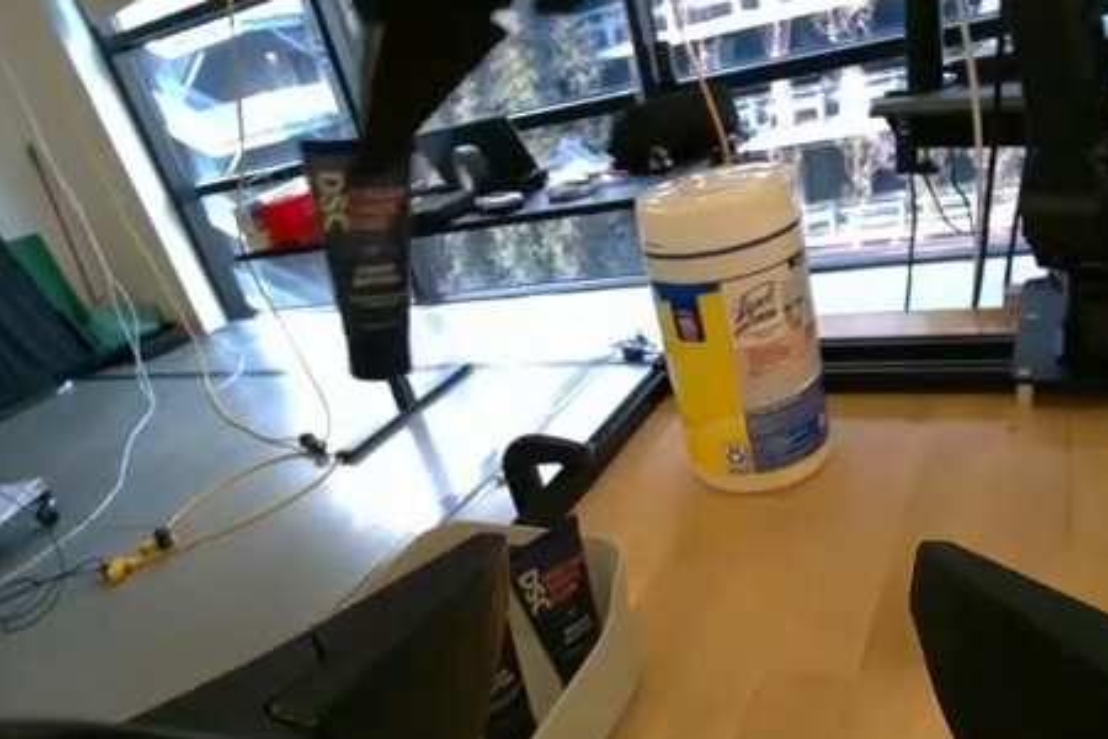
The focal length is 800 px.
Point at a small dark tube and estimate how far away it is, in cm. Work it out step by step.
Location: (555, 592)
Opposite edges: (526, 610), (591, 595)
Size in the image = sqrt((591 - 526)^2 + (610 - 595)^2) = 67 px
Physical size: about 3.4 cm
Distance from the camera = focal length * physical size / size in the image = 800 * 3.4 / 67 = 40.6 cm
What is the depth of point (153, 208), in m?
4.445
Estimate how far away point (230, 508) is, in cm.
268.2
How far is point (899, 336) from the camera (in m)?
0.713
